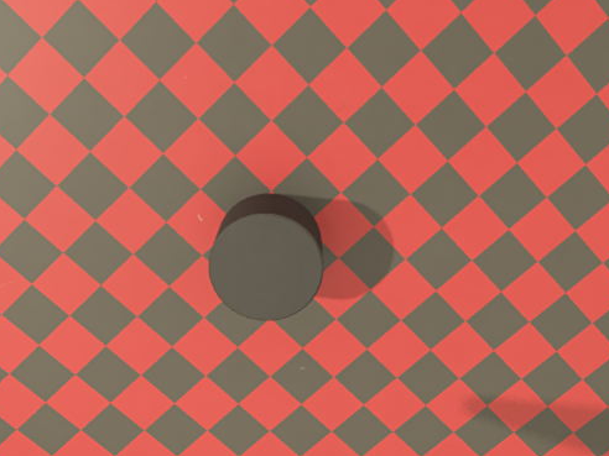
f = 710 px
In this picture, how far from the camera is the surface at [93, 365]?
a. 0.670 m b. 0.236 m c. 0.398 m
b. 0.236 m
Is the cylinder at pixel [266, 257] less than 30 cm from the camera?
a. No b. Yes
b. Yes
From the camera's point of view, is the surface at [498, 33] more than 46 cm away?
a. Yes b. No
b. No
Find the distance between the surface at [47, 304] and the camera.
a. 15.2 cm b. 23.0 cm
b. 23.0 cm
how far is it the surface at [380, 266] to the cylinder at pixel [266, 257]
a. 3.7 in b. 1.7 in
b. 1.7 in
